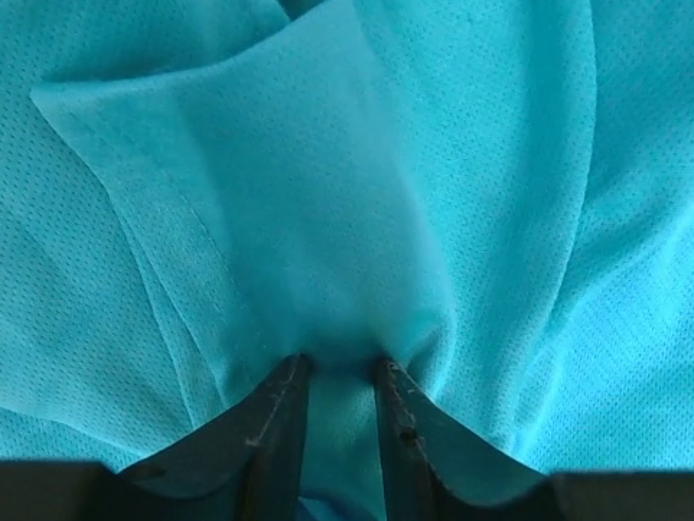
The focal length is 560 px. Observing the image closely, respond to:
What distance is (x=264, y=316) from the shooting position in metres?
0.136

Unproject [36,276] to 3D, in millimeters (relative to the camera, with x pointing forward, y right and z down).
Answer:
(125, -69, 4)

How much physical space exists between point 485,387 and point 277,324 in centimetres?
5.7

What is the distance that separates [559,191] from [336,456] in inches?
3.43

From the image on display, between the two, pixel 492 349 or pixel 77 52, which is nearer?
pixel 77 52

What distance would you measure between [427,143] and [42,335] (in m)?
0.099

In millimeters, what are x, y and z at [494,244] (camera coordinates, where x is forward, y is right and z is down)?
(139, 36, -4)

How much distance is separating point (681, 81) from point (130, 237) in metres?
0.129

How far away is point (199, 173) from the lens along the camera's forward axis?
124mm

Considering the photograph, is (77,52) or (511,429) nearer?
(77,52)

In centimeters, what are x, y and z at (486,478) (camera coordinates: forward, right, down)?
(6.8, 1.7, 2.7)

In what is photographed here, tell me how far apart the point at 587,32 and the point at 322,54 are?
58mm

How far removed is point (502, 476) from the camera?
69 millimetres

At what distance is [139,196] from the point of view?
0.122 metres

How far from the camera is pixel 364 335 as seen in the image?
0.454 feet

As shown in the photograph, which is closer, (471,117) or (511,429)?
(471,117)

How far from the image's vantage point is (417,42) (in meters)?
0.122

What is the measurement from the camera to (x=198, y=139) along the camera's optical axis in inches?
4.76

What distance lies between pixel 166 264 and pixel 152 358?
2.5cm

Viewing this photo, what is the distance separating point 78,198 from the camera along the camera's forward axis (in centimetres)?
12.3

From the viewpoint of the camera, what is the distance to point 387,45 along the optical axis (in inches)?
4.74
